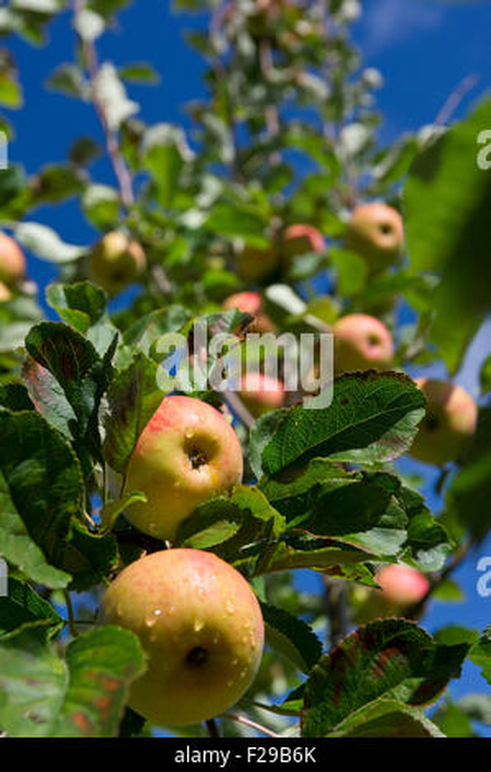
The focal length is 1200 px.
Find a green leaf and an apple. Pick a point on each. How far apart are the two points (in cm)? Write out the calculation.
Green leaf: pixel (378, 674), depth ≈ 50.8 cm
Apple: pixel (188, 633), depth ≈ 48.7 cm
Difference across the image ≈ 8.2 cm
Depth difference = 50.8 − 48.7 = 2.1 cm
Distance = √(difference across the image² + depth difference²) = √(8.2² + 2.1²) = 8.5 cm
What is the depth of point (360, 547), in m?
0.526
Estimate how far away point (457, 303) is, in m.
0.315
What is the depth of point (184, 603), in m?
0.488
